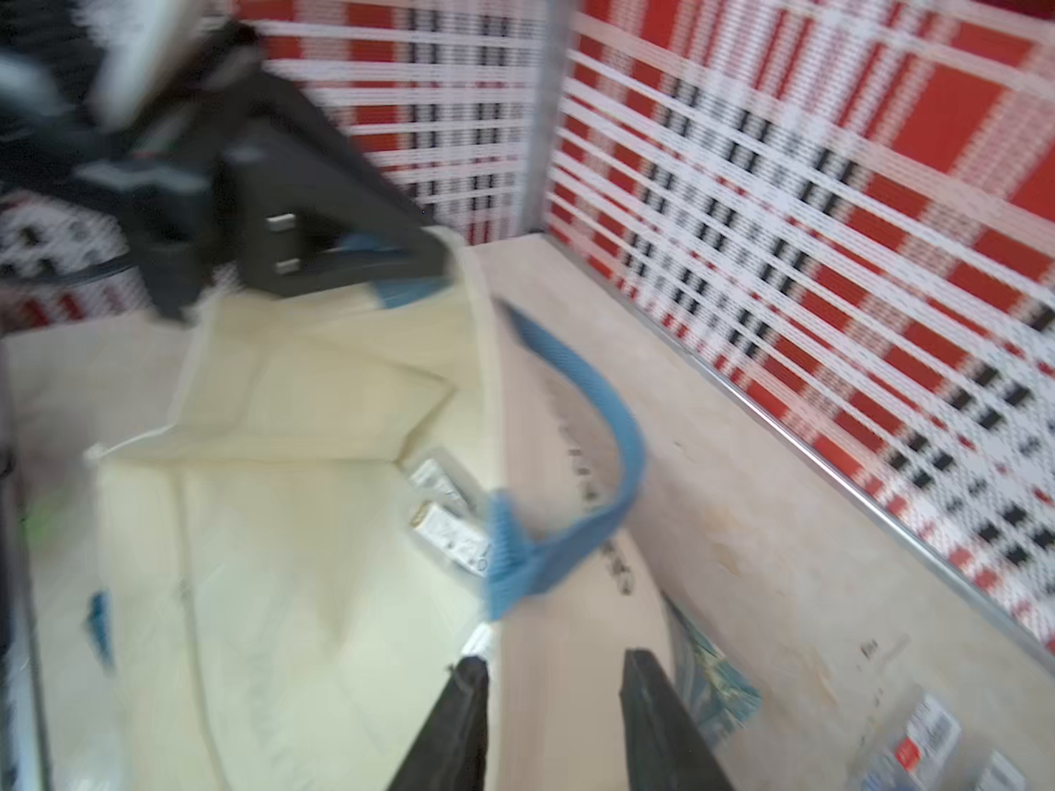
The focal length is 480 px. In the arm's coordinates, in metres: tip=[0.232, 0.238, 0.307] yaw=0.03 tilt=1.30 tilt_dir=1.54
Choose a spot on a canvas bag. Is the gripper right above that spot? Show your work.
Canvas bag: pixel (294, 625)
Going straight down, the gripper lands: below the picture
Gap right in the picture ≈ -0.119 m
Gap up in the picture ≈ 0.111 m
Picture right, in the arm's axes = (cos(yaw), sin(yaw)) = (cos(0.03), sin(0.03)) = (1.000, 0.030)
Picture up, in the arm's axes = (-sin(yaw), cos(yaw)) = (-0.030, 1.000)
Move = gap right · picture right + gap up · picture up = -0.119 · (1.000, 0.030) + 0.111 · (-0.030, 1.000) = (-0.122, 0.107) m
New position = tip + move = (0.232, 0.238) + (-0.122, 0.107) = (0.110, 0.345) m
Distance to move = √((-0.122)² + 0.107²) = 0.162 m
Lined up (within 0.02 m)? 0.162 ≥ 0.02, so no
